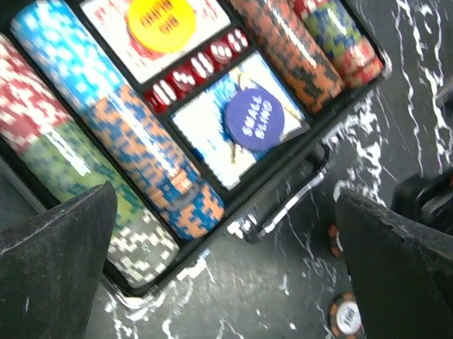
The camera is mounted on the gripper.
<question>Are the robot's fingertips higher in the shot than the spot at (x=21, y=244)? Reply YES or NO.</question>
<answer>YES</answer>
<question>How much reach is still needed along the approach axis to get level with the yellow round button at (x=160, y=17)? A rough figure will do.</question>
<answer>16cm</answer>
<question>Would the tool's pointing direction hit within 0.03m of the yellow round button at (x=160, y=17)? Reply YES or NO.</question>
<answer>NO</answer>
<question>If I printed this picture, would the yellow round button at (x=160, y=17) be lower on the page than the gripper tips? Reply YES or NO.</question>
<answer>NO</answer>
